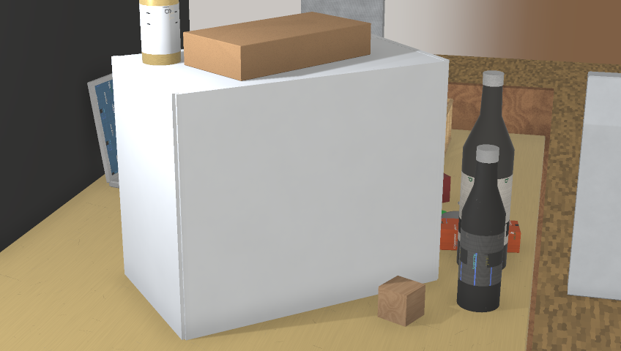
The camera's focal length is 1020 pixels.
### Depth reading at the bottle at 482,237?
1.38 meters.

### How far is the spot at 342,44 from the spot at 491,80?
0.23 meters.

### Is the box at 276,44 in excess of 3 meters from the lens?
No.

